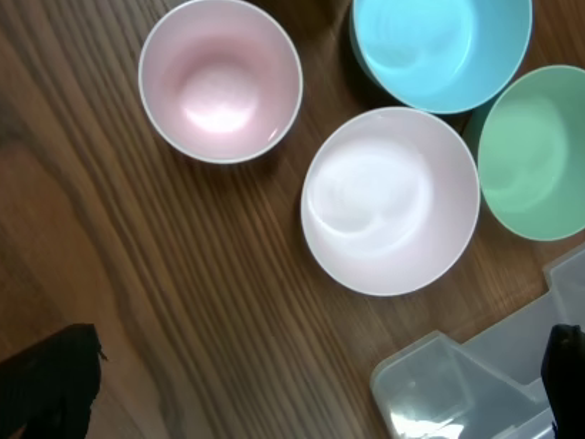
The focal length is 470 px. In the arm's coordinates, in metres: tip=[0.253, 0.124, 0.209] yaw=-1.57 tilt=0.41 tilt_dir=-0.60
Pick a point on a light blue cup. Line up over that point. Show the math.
Light blue cup: at (443, 6)
Going straight down, the gripper lands at: (243, 194)
Gap right in the image ≈ 0.138 m
Gap up in the image ≈ 0.129 m
Image right, in the arm's axes = (cos(yaw), sin(yaw)) = (cos(-1.57), sin(-1.57)) = (0.001, -1.000)
Image up, in the arm's axes = (-sin(yaw), cos(yaw)) = (1.000, 0.001)
Move = gap right × image right + gap up × image up = 0.138 × (0.001, -1.000) + 0.129 × (1.000, 0.001) = (0.129, -0.138) m
New position = tip + move = (0.253, 0.124) + (0.129, -0.138) = (0.382, -0.014) m
Distance to move = √(0.129² + (-0.138)²) = 0.189 m
Already lined up (within 0.02 m)? 0.189 ≥ 0.02, so no
